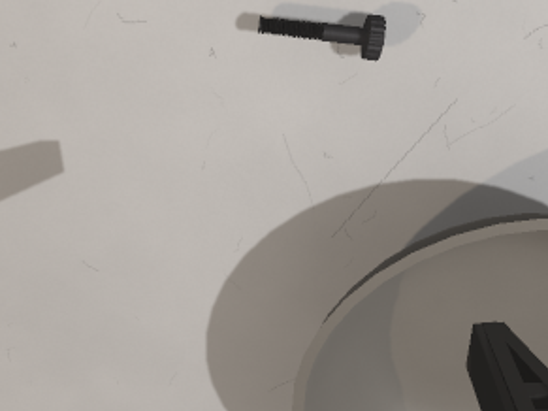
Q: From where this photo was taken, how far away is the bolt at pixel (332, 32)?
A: roughly 164 mm
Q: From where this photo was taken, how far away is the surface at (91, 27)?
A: roughly 168 mm
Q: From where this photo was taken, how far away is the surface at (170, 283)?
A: roughly 208 mm
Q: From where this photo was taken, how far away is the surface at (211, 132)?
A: roughly 184 mm
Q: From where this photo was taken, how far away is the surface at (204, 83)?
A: roughly 177 mm
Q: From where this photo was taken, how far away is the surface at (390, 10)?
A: roughly 169 mm
